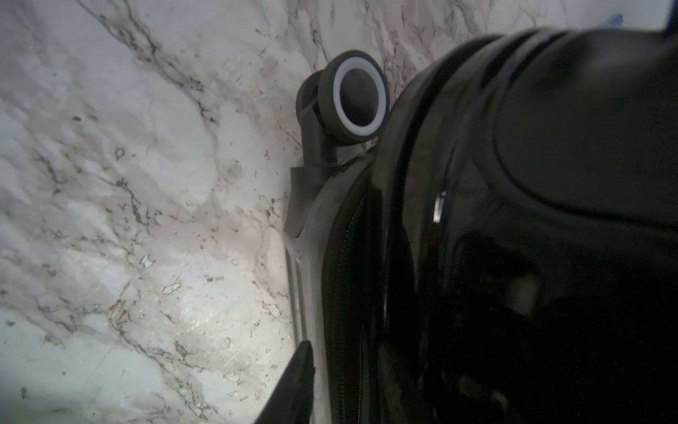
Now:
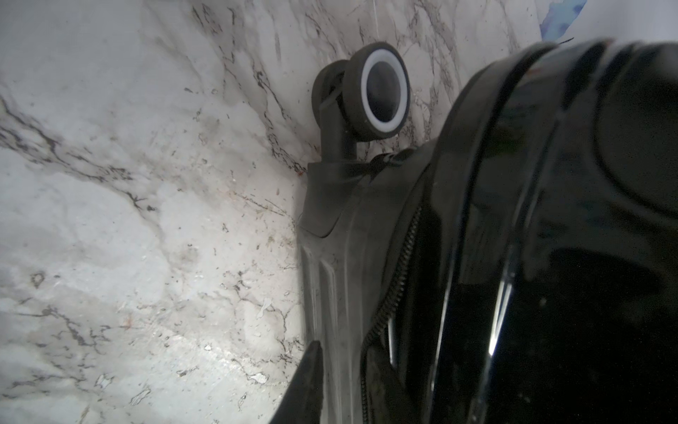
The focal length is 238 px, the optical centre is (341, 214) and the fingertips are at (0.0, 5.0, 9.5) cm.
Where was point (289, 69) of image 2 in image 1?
[338, 33]
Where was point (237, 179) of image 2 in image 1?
[283, 115]
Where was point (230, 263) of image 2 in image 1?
[266, 188]
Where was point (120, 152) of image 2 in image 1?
[199, 67]
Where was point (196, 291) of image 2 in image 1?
[234, 205]
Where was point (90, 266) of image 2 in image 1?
[158, 154]
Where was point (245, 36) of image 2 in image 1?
[308, 0]
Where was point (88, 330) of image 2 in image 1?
[145, 210]
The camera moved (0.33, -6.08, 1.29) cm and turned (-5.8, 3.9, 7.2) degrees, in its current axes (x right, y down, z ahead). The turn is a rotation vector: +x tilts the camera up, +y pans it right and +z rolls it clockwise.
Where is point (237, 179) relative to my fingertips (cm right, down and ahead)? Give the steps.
Match in image 1: (283, 115)
Lens distortion: small
With the camera's turn undone = (283, 115) rotated by (5.8, -3.9, -7.2) degrees = (248, 93)
Parallax in y = 93 - 179 = -86 px
Pixels from centre = 93 - 214 = -121 px
Depth = (focal length × move down - pixels from centre × move ahead) / parallax = (238 × (-6.08) - (-121) × 1.29) / (-86) = (-1447.04 - (-156.09)) / (-86) = -1290.95 / (-86) = 15.0 cm
Right of the camera = (x - centre x) × depth / focal length = (237 - 341) × 15.0 / 238 = -6.6 cm
Down from the camera = (y - centre y) × depth / focal length = (179 - 214) × 15.0 / 238 = -2.2 cm
From the fingertips = (right, down, depth) - fingertips = (-6.6, -2.2, 15.0) - (0.0, 5.0, 9.5) = (-6.6, -7.2, 5.5) cm
Between the fingers? no
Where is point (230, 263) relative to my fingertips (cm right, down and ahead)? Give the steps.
Match in image 1: (266, 188)
Lens distortion: small
With the camera's turn undone = (266, 188) rotated by (5.8, -3.9, -7.2) degrees = (242, 173)
Parallax in y = 173 - 263 = -90 px
Pixels from centre = 173 - 214 = -41 px
Depth = (focal length × move down - pixels from centre × move ahead) / parallax = (238 × (-6.08) - (-41) × 1.29) / (-90) = (-1447.04 - (-52.89)) / (-90) = -1394.15 / (-90) = 15.5 cm
Right of the camera ≈ -7.3 cm
Down from the camera ≈ 3.0 cm
From the fingertips = (right, down, depth) - fingertips = (-7.3, 3.0, 15.5) - (0.0, 5.0, 9.5) = (-7.3, -2.0, 6.0) cm
Between the fingers? no
